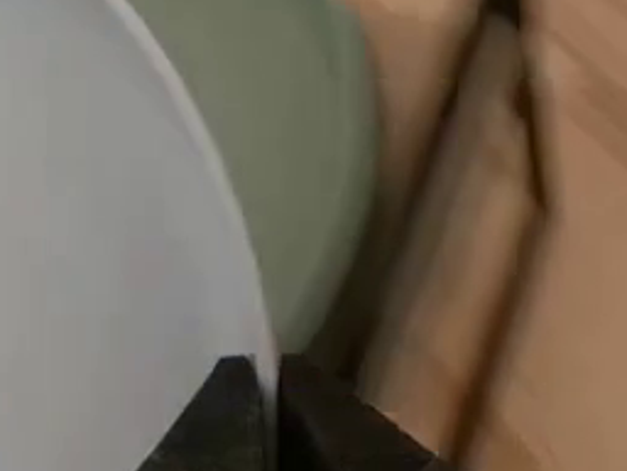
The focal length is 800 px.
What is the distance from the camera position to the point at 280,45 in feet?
0.733

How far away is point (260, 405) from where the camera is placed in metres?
0.089

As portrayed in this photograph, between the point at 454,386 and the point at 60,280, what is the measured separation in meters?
0.264

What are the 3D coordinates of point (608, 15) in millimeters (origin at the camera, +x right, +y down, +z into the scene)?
(137, -104, 401)

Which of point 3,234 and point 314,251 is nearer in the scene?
point 3,234

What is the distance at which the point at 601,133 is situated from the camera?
0.381 metres

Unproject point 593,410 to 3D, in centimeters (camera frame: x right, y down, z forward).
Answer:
(11.2, 7.2, 34.1)

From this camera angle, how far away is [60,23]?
0.381 feet

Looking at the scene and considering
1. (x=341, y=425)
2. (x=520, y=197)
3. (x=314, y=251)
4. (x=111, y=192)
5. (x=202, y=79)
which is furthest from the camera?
(x=520, y=197)

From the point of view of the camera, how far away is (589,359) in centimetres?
34.9

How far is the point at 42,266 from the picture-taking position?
122 millimetres

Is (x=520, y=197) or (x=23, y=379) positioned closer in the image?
(x=23, y=379)

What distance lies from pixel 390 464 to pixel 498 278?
305mm

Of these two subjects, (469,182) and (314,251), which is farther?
(469,182)

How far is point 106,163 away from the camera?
0.386 feet

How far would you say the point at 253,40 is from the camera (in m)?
0.228

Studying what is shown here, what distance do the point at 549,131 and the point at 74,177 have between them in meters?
0.308

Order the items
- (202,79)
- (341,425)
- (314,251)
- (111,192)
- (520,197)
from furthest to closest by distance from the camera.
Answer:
(520,197) → (202,79) → (314,251) → (111,192) → (341,425)

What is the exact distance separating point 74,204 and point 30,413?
0.113 ft

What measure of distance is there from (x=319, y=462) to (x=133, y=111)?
6.1 centimetres

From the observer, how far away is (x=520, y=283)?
0.367m

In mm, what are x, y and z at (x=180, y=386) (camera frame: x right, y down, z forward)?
(-20, 22, 116)

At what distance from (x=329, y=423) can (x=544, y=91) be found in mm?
341
